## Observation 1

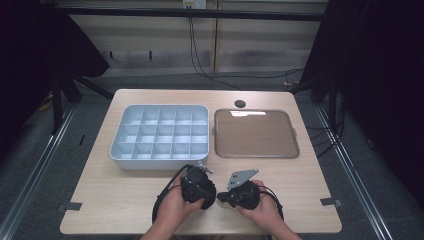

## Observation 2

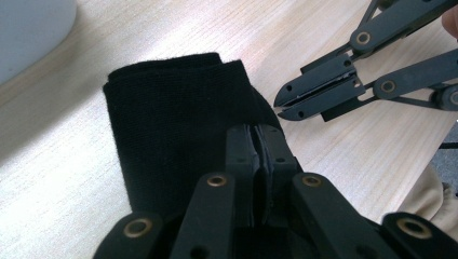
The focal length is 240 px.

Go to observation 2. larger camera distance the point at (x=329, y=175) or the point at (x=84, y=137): the point at (x=329, y=175)
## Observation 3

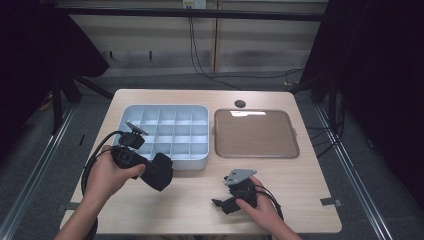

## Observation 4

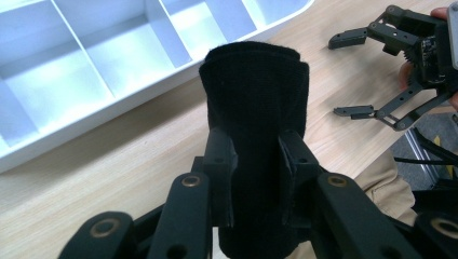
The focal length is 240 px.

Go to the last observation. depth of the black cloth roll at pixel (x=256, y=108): 9.2 centimeters
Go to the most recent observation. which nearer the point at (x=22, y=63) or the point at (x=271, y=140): the point at (x=271, y=140)
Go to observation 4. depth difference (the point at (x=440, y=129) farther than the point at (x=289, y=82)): 118.7 centimeters
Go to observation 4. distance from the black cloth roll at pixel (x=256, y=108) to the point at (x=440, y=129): 165.2 centimeters
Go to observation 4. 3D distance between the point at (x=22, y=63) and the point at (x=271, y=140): 20.4 centimeters
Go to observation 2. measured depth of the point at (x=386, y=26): 9.3 centimeters
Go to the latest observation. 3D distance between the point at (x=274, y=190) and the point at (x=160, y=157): 14.0 centimeters
